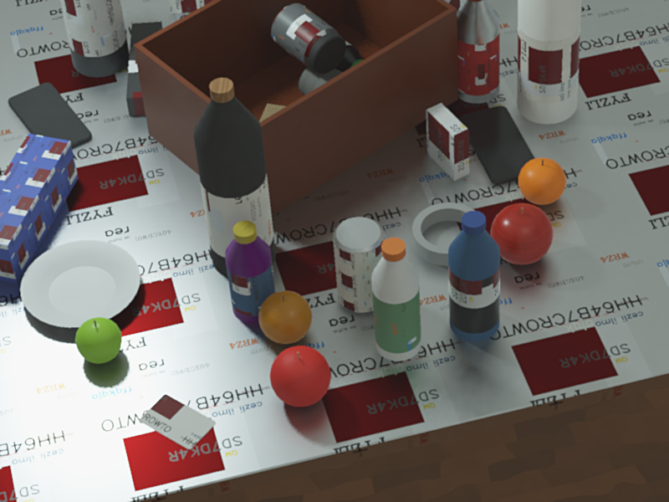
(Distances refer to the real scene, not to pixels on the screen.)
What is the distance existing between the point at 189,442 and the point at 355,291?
11.85 inches

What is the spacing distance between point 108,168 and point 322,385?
1.848ft

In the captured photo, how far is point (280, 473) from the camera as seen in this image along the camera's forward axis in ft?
7.95

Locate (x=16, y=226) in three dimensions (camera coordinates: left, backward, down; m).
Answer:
(0.432, -2.631, -0.033)

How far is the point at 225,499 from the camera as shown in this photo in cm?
327.3

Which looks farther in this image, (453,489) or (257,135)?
(453,489)

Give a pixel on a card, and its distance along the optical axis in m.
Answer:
(177, 421), 2.471 m

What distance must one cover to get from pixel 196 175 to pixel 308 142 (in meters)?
0.20

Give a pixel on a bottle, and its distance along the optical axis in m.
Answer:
[474,280], 2.455 m

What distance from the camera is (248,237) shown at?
2.49 meters

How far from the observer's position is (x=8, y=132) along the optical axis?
2878 millimetres

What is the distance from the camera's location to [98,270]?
2.66 meters

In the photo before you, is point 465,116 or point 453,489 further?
point 453,489

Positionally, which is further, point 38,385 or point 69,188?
point 69,188

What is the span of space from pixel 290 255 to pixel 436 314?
22.9 centimetres

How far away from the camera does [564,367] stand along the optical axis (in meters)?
2.50

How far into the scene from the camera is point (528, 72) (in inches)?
108.92

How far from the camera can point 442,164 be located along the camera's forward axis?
2760mm

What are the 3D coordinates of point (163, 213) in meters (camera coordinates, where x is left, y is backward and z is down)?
(0.242, -2.738, -0.053)
